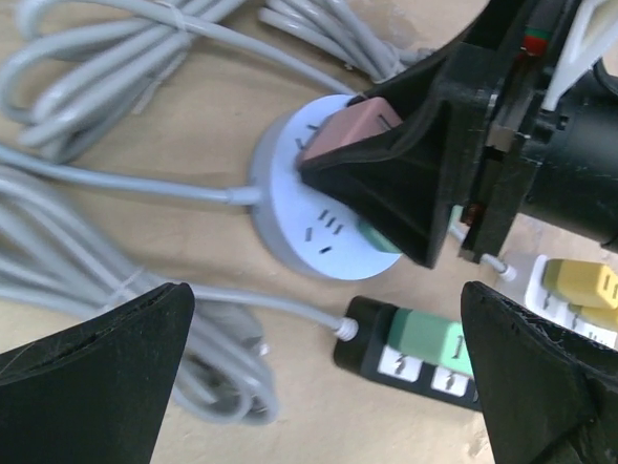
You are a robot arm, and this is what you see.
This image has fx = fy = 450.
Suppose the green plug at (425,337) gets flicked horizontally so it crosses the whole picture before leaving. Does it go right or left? left
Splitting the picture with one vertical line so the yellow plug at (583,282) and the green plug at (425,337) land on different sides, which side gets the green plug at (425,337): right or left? left
